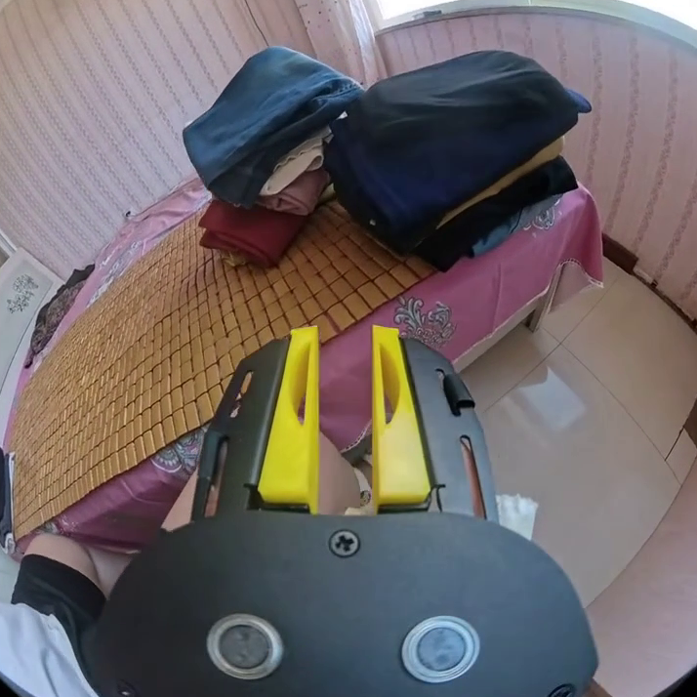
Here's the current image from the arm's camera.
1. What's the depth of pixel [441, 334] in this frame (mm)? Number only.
436
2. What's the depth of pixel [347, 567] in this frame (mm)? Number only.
43
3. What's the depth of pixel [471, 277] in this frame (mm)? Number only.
381
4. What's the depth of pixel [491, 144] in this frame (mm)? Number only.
244
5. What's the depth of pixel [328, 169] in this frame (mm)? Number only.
392
